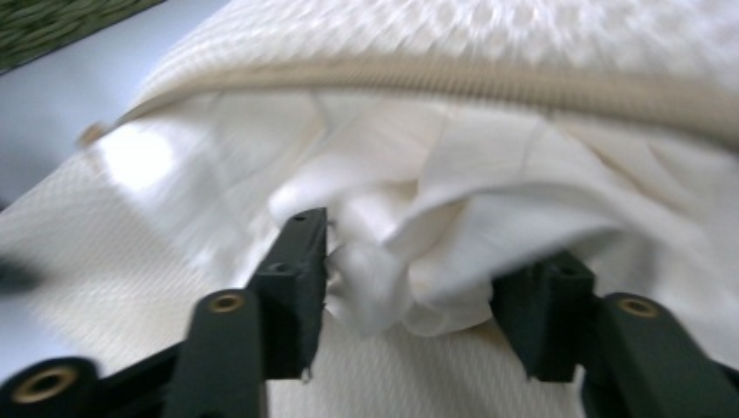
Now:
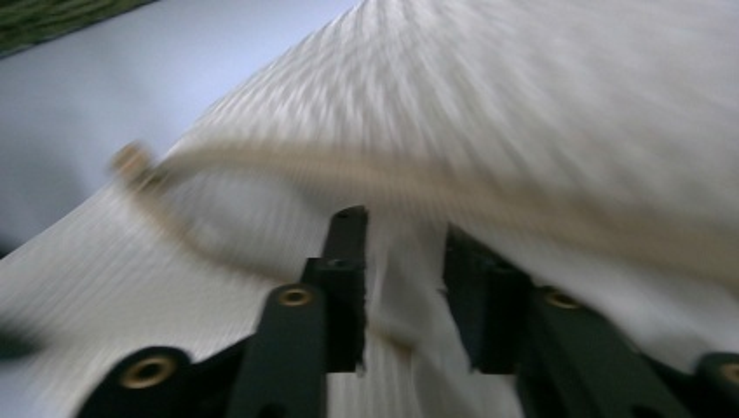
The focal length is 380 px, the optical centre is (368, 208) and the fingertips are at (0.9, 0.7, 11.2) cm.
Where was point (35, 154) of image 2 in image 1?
[21, 152]
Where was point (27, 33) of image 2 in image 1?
[5, 60]
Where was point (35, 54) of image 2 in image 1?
[13, 76]
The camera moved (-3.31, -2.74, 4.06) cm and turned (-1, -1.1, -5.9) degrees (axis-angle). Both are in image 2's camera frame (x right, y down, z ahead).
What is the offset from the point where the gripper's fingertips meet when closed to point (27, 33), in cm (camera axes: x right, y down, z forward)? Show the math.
Same point in image 1: (5, 60)
Lens distortion: small
Corrected for the turn = (5, 60) rotated by (1, 1.1, 5.9) degrees = (33, 19)
Disparity in y = 19 - 33 = -14 px
Pixels from centre = 19 - 208 = -189 px
Depth = (focal length * move down - pixels from centre * move ahead) / disparity = (380 * (-2.74) - (-189) * 4.06) / (-14) = (-1041.2 - (-767.34)) / (-14) = -273.86 / (-14) = 19.6 cm
Right of the camera ≈ -17.8 cm
Down from the camera ≈ -9.0 cm
From the fingertips = (right, down, depth) - fingertips = (-17.8, -9.0, 19.6) - (0.9, 0.7, 11.2) = (-18.7, -9.7, 8.4) cm
Would the fingertips close on that exact spot? no
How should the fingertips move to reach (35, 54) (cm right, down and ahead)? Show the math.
Same point in image 1: (13, 76)
Lens distortion: small
Corrected for the turn = (13, 76) rotated by (1, 1.1, 5.9) degrees = (40, 36)
Disparity in y = 36 - 54 = -18 px
Pixels from centre = 36 - 208 = -172 px
Depth = (focal length * move down - pixels from centre * move ahead) / disparity = (380 * (-2.74) - (-172) * 4.06) / (-18) = (-1041.2 - (-698.32)) / (-18) = -342.88 / (-18) = 19.0 cm
Right of the camera ≈ -16.8 cm
Down from the camera ≈ -7.8 cm
From the fingertips = (right, down, depth) - fingertips = (-16.8, -7.8, 19.0) - (0.9, 0.7, 11.2) = (-17.7, -8.5, 7.8) cm
Would the fingertips close on that exact spot? no
